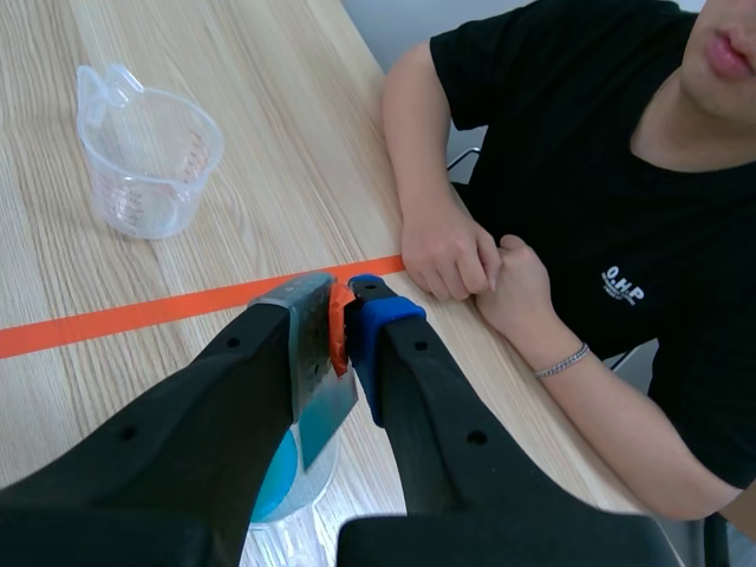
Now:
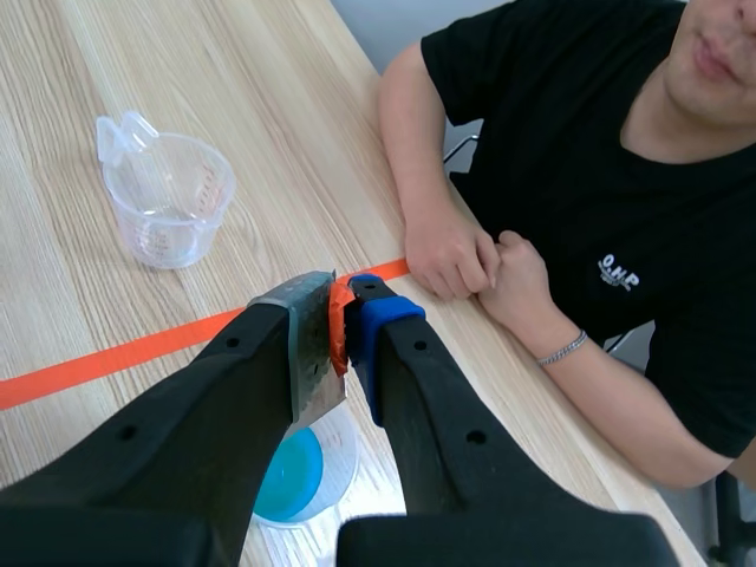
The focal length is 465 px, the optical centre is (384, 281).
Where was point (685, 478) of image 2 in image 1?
[689, 509]
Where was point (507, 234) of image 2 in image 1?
[509, 238]
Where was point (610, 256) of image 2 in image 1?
[614, 268]
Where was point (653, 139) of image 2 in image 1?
[664, 147]
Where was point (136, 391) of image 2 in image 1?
[92, 368]
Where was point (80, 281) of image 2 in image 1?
[42, 243]
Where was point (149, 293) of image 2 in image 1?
[119, 263]
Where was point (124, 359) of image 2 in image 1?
[82, 331]
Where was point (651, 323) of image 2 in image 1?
[654, 341]
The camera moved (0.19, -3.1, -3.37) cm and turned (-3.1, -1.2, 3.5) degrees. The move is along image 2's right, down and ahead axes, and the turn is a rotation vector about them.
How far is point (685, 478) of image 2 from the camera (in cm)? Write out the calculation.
In image 1: (689, 509)
Lens distortion: small
With the camera's turn undone = (689, 509) rotated by (3.1, 1.2, -3.5) degrees = (708, 463)
Shift in x = 708 - 685 = 23 px
Pixels from centre = 708 - 384 = 324 px
Depth = (focal length * move right - pixels from centre * move ahead) / shift = (465 * 0.19 - 324 * (-3.37)) / 23 = (88.35 - (-1091.88)) / 23 = 1180.23 / 23 = 51.3 cm
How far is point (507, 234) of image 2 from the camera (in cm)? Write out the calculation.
In image 1: (509, 238)
Lens distortion: small
With the camera's turn undone = (509, 238) rotated by (3.1, 1.2, -3.5) degrees = (517, 204)
Shift in y = 204 - 234 = -30 px
Pixels from centre = 204 - 281 = -77 px
Depth = (focal length * move down - pixels from centre * move ahead) / shift = (465 * (-3.1) - (-77) * (-3.37)) / (-30) = (-1441.5 - 259.49) / (-30) = -1700.99 / (-30) = 56.7 cm
